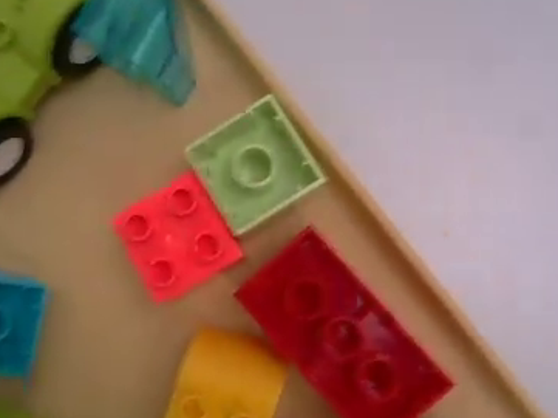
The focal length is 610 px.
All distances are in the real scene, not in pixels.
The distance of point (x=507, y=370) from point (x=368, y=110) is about 9.8 centimetres.
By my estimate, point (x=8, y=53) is 20.0 centimetres from the camera.
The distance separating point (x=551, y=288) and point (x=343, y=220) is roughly 7.3 centimetres.
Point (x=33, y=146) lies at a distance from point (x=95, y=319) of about 6.6 centimetres.
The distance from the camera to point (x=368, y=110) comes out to 21.3 centimetres.
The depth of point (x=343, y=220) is 20.5 centimetres.
